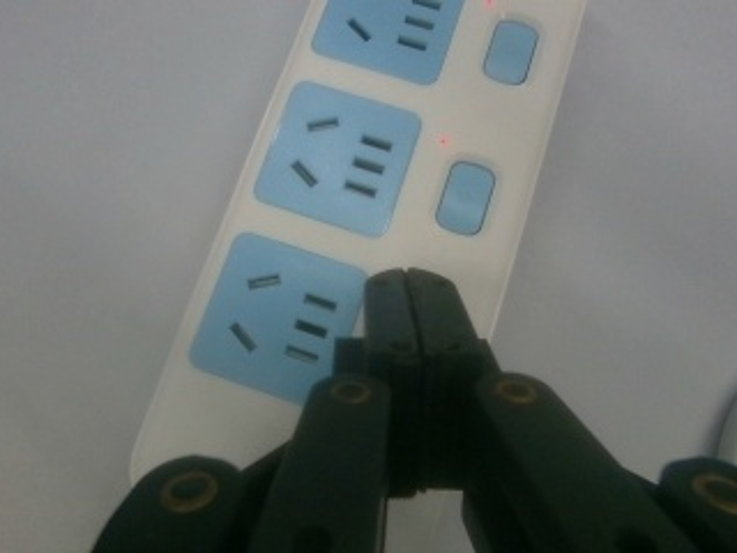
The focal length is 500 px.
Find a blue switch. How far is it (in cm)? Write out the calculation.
Pixel: (514, 35)
Opposite edges: (492, 46), (531, 59)
Apparent size = √((531 - 492)² + (59 - 46)²) = 41 px
Actual size ≈ 1.1 cm
Distance from the camera = focal length × actual size / apparent size = 500 × 1.1 / 41 = 13.4 cm
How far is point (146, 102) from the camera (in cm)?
16.0
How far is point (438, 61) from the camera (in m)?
0.129
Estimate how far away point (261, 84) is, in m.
0.161
